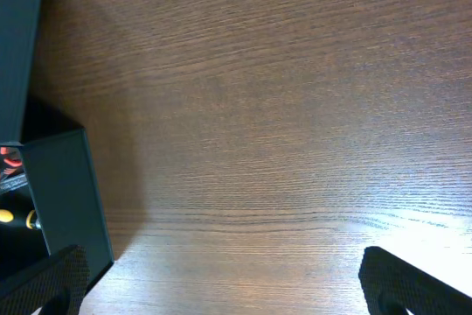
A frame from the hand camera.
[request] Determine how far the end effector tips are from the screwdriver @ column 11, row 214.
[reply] 36.3 centimetres
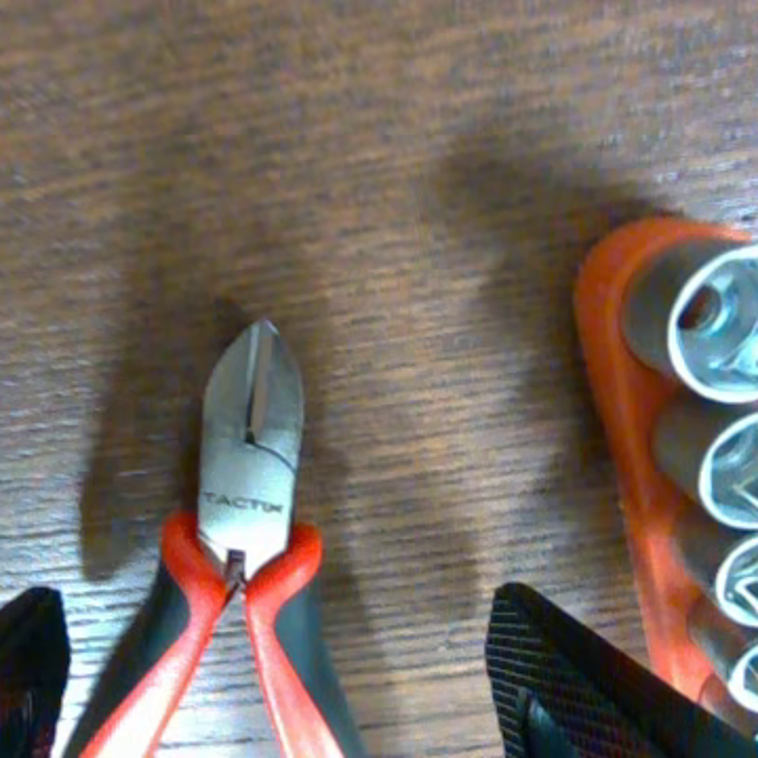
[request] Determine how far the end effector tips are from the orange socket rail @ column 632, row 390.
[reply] 5.5 centimetres
